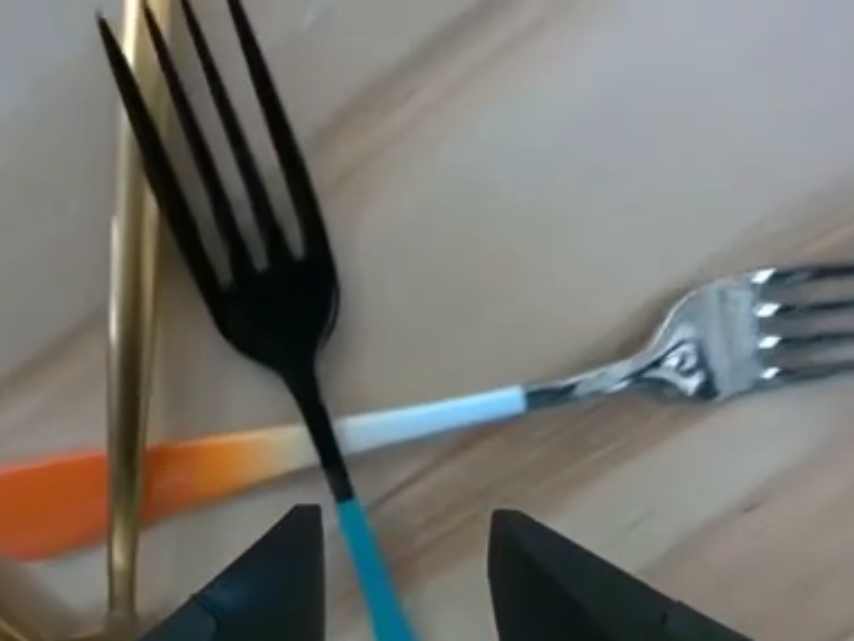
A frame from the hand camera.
Operator: Is the black-tined fork seen at column 279, row 307 to your left, gripper-wise?
Robot: Yes
Operator: From the fingertips, how far forward (along the gripper axis) is the orange-handled silver fork seen at column 360, row 432?
Robot: 0.021 m
Operator: How far must the end effector move forward until its tips are level with the black-tined fork seen at column 279, row 307?
Robot: 0.020 m
